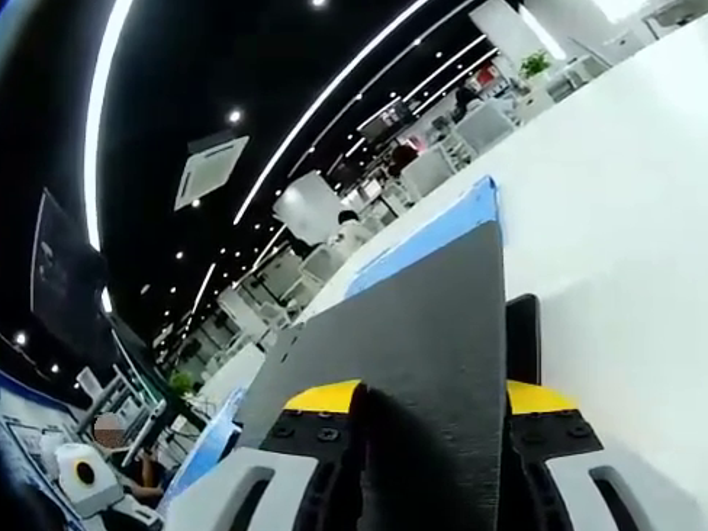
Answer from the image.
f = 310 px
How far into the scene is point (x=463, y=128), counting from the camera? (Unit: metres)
Roughly 2.25 metres.

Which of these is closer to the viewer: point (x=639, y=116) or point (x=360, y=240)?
Point (x=639, y=116).

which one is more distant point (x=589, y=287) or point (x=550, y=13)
Point (x=550, y=13).

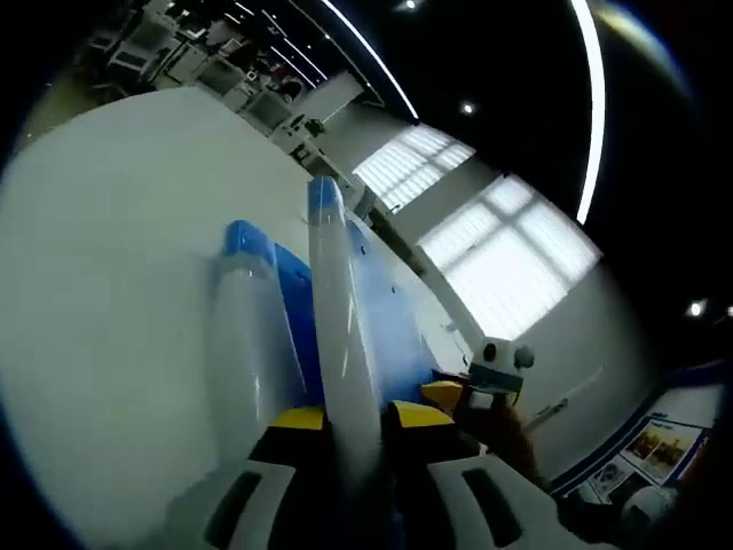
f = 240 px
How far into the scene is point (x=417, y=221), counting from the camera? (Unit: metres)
Roughly 3.22 metres.

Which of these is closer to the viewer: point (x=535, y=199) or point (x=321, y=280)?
Point (x=321, y=280).

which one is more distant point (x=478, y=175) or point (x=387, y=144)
Point (x=387, y=144).

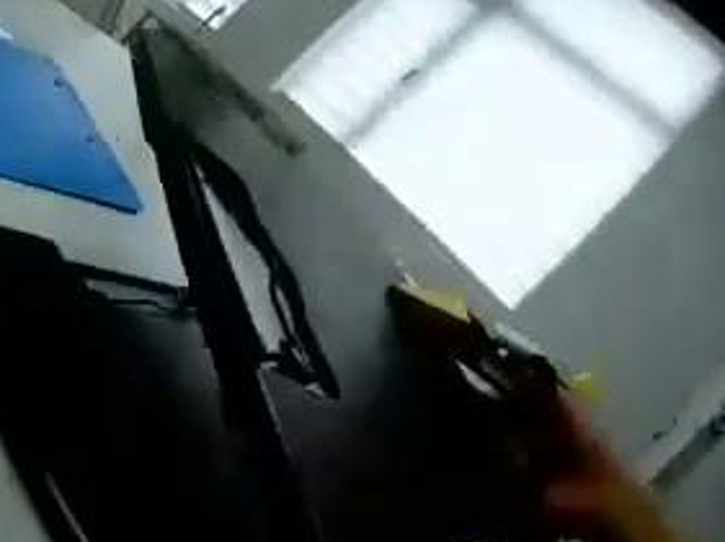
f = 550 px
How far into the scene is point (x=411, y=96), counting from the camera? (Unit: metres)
Roughly 2.60 metres.

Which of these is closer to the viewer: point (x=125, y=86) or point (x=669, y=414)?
Point (x=125, y=86).

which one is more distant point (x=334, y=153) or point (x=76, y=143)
Point (x=334, y=153).

